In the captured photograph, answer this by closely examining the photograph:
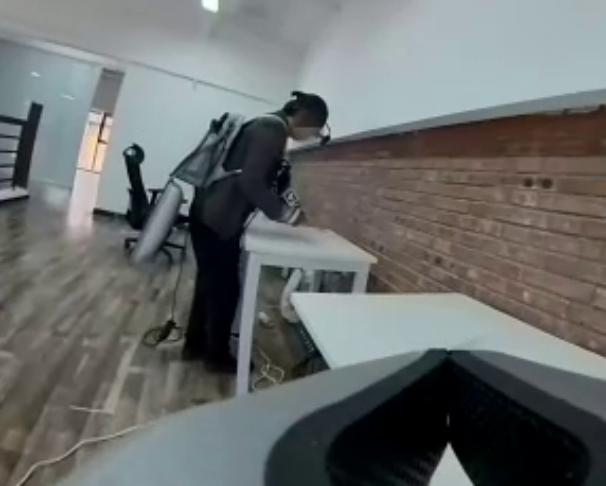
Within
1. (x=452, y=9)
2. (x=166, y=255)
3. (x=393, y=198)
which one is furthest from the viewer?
(x=166, y=255)

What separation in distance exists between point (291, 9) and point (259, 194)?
10.803 ft

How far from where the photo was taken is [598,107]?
1.752ft

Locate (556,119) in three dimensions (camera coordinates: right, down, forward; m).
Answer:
(0.703, -0.355, 0.672)

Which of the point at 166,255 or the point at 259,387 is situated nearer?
the point at 259,387

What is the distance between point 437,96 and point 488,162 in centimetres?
35.1

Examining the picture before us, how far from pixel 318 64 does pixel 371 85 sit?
187.1 centimetres

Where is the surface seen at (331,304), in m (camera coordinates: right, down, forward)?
(0.065, 0.149, 0.794)

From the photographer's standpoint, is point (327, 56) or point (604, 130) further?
point (327, 56)

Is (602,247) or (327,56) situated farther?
(327,56)

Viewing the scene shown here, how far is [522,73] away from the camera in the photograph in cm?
67.3

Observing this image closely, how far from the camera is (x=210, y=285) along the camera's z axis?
5.509 feet

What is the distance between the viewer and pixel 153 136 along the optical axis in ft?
14.423

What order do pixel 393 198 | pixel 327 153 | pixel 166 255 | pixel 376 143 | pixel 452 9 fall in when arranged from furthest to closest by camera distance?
pixel 166 255 → pixel 327 153 → pixel 376 143 → pixel 393 198 → pixel 452 9

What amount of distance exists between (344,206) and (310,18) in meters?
2.803

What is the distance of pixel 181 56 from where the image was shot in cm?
420.1

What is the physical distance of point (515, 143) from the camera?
824mm

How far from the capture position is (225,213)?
145.9 cm

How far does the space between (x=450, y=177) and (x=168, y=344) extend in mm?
1780

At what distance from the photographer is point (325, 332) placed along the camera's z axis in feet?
2.112

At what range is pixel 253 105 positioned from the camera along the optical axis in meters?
4.514

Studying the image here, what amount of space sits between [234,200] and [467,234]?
97.8 centimetres

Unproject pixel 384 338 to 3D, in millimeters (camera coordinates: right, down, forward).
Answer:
(154, 196, 634)
